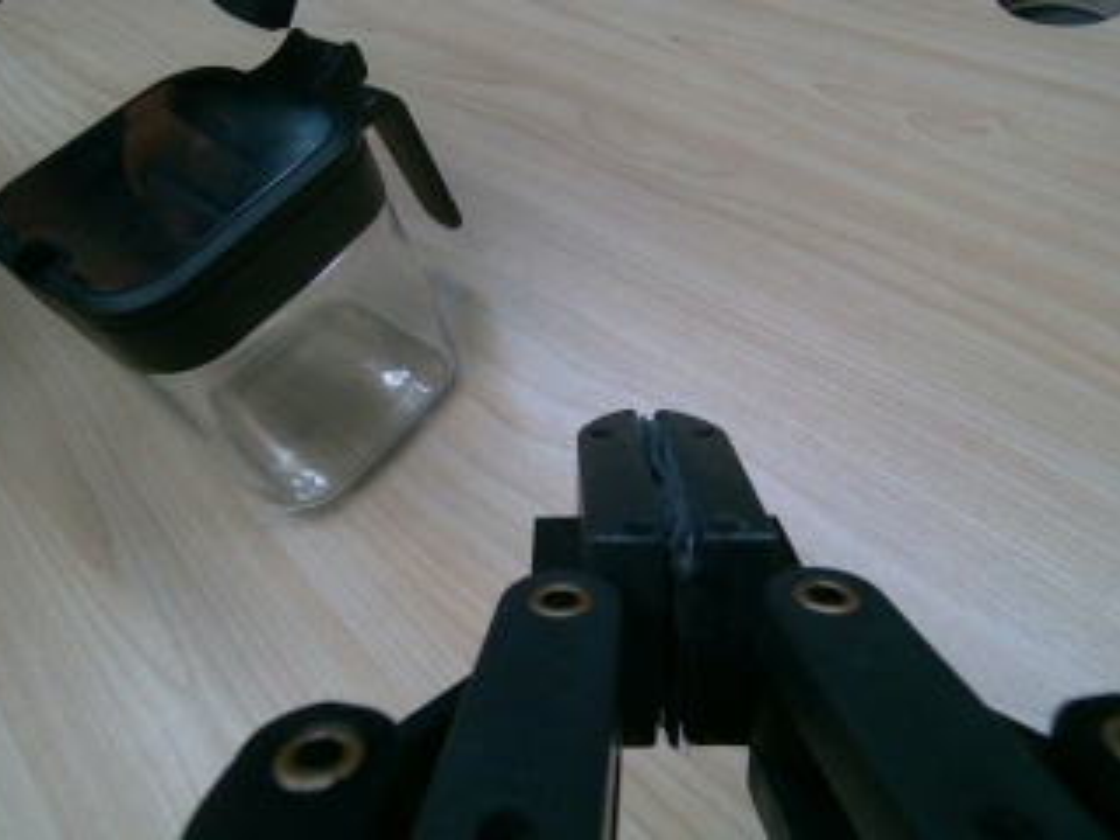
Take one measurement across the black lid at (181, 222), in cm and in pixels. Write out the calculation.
Actual size ≈ 10.0 cm
Endpoints: (42, 300), (400, 102)
Size in pixels = √((400 - 42)² + (300 - 102)²) = 409 px
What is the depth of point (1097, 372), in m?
0.203
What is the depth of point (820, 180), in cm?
26.6
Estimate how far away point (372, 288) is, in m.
0.198
